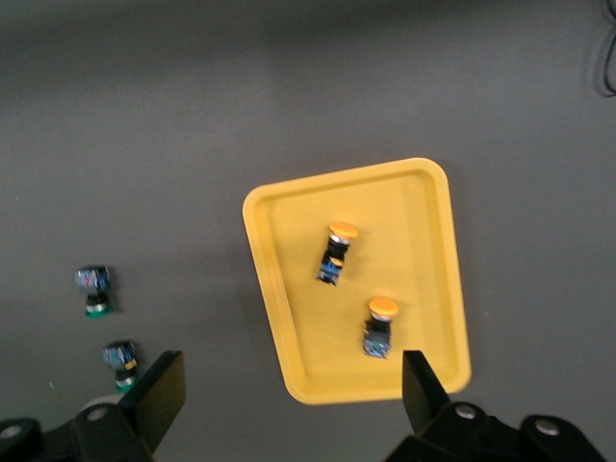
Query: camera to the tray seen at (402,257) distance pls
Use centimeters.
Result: 51 centimeters
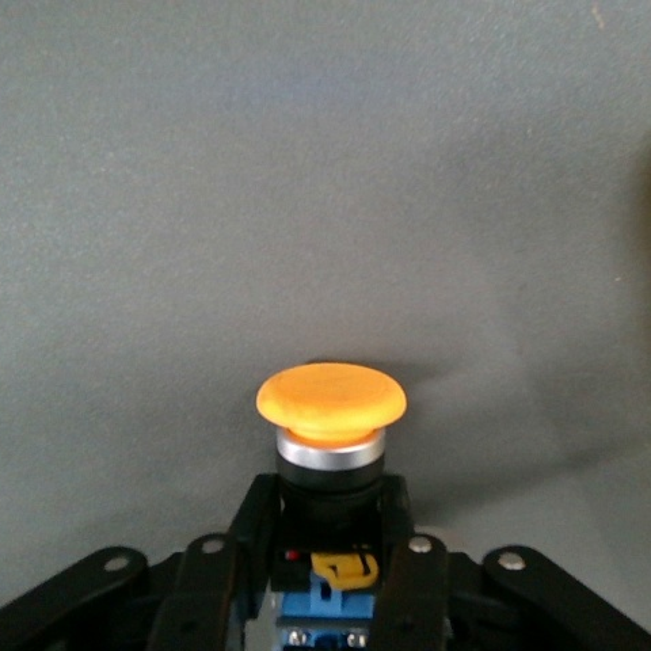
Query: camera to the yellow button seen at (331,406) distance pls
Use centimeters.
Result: 13 centimeters
